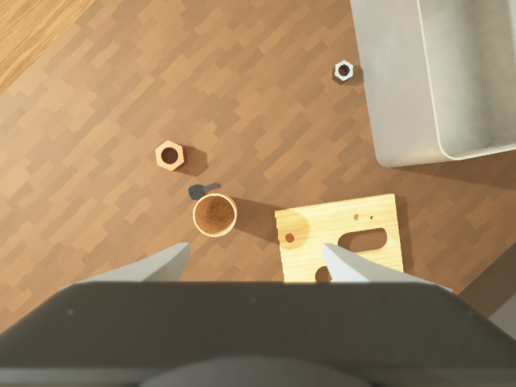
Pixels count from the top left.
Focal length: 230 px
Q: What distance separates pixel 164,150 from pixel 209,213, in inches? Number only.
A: 4.4
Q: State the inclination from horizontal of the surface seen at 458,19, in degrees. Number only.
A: 0
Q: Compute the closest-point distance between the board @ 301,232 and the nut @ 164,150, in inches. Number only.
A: 6.0
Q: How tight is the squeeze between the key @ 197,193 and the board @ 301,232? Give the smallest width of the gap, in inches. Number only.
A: 3.7
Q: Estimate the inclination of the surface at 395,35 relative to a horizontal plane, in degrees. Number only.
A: 90
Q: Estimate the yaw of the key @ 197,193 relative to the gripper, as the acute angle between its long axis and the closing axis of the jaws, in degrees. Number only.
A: 19
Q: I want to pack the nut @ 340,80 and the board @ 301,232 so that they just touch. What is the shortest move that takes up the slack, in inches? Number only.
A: 6.9
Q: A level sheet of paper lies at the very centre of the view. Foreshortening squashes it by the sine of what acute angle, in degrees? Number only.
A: 87
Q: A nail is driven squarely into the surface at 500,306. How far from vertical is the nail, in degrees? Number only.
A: 90
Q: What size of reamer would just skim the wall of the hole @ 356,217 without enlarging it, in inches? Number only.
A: 0.4
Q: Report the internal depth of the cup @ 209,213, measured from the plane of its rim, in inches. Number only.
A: 2.6
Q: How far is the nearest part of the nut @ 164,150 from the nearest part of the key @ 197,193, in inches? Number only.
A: 1.2
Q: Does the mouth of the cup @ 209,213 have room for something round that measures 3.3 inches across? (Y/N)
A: N
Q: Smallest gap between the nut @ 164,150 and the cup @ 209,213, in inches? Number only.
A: 2.5
